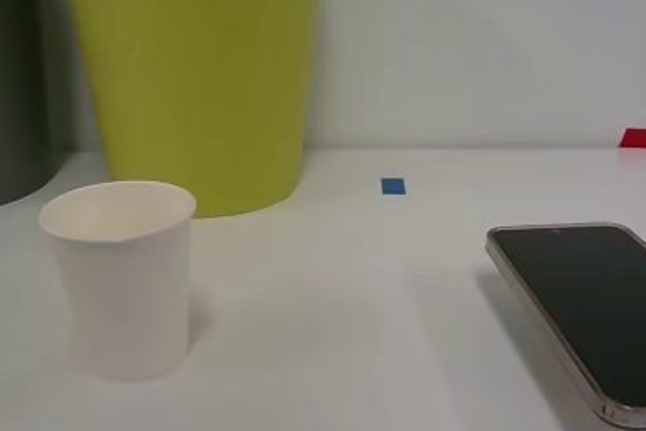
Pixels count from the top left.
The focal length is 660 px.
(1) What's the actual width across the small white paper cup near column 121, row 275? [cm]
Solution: 6.0 cm
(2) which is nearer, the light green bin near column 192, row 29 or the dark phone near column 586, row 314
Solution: the dark phone
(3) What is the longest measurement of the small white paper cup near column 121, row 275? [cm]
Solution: 10.0 cm
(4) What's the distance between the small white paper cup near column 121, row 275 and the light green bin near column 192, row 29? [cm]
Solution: 22.0 cm
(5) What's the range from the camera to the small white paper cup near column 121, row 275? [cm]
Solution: 28.6 cm
